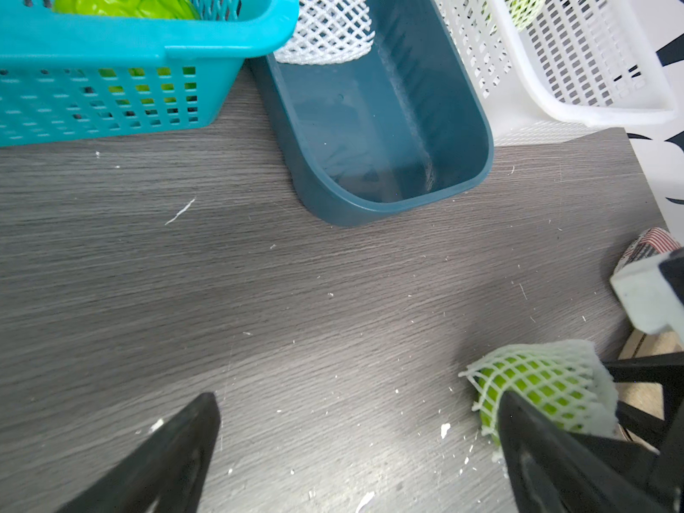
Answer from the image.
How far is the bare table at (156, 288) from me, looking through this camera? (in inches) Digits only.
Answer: 6.9
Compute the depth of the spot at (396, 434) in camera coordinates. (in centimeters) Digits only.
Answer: 20.7
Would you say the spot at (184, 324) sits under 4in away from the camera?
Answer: No
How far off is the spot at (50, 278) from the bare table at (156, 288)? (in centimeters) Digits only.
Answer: 4.9
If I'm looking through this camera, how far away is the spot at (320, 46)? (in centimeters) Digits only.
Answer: 22.8
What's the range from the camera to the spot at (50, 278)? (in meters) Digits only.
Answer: 0.159
